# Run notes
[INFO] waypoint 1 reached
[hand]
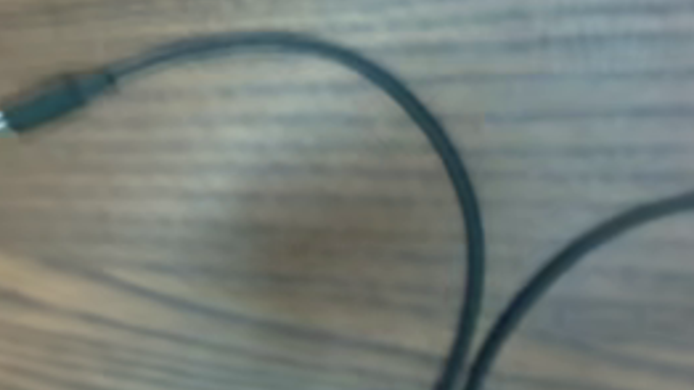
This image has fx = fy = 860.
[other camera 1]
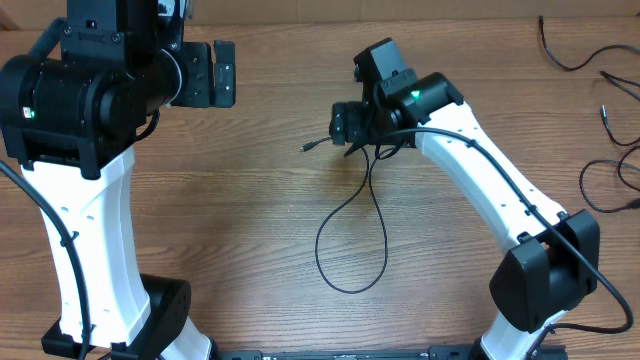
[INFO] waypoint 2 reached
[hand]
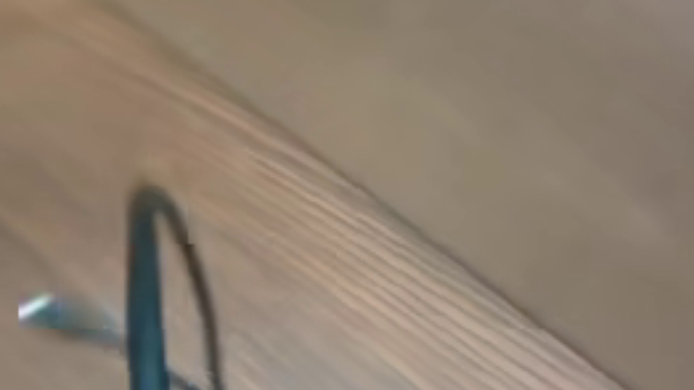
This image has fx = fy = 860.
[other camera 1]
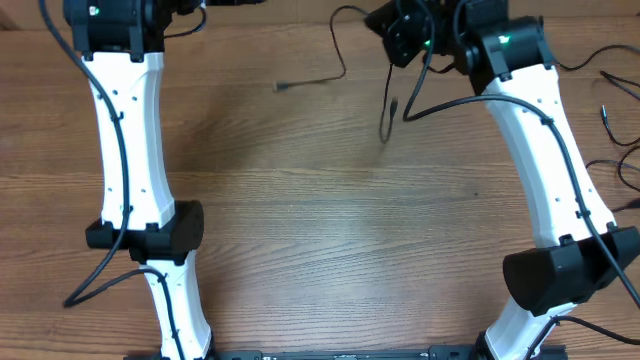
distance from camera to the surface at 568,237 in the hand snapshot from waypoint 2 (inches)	18
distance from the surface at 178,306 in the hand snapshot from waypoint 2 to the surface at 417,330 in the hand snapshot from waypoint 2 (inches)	5
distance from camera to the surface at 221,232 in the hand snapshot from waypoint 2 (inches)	20
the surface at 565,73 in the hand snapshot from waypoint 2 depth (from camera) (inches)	15
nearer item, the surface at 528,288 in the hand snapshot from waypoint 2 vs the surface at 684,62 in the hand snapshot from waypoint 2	surface at 684,62 in the hand snapshot from waypoint 2
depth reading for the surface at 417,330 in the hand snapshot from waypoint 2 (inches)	19
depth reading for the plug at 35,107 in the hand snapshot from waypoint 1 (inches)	10
